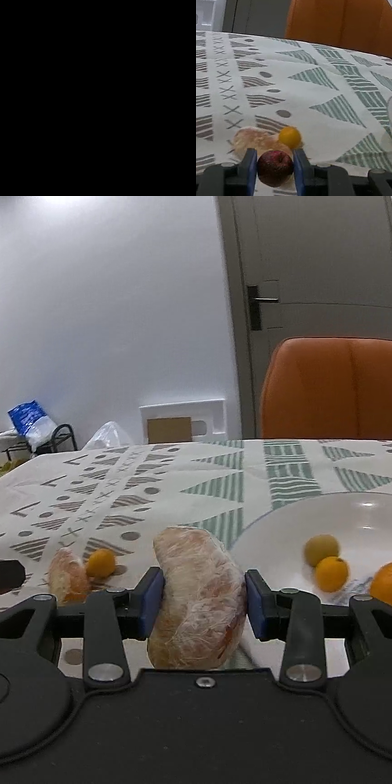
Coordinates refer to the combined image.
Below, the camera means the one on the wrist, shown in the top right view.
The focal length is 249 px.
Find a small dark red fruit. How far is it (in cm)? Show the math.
Position in the image: (274, 168)
Edges: (275, 150), (275, 187)
Size in pixels = 187 − 150 = 37 px
Real size ≈ 2.0 cm
Depth = focal length × real size / size in pixels = 249 × 2.0 / 37 = 13.5 cm
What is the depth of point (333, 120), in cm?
30.5
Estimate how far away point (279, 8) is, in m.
1.67
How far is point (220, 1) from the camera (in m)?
1.56
